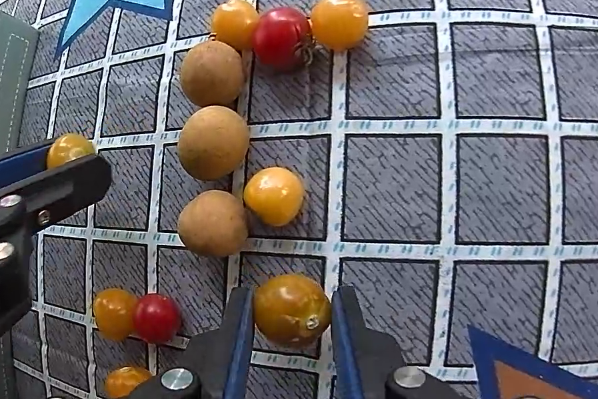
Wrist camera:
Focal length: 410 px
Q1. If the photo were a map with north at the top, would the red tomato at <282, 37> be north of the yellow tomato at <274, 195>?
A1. Yes

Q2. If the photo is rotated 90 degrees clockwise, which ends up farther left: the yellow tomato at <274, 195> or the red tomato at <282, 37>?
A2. The yellow tomato

